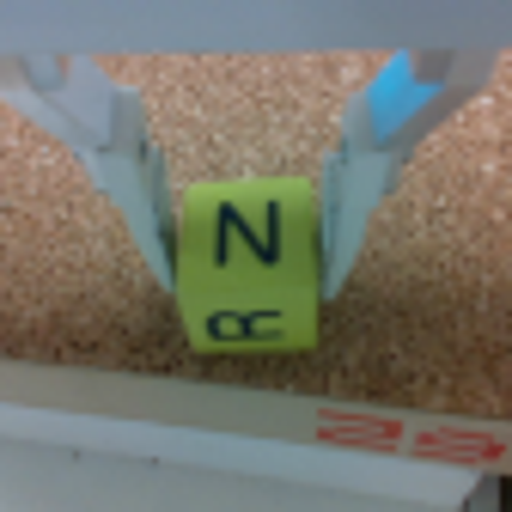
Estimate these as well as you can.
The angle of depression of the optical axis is 55 deg.
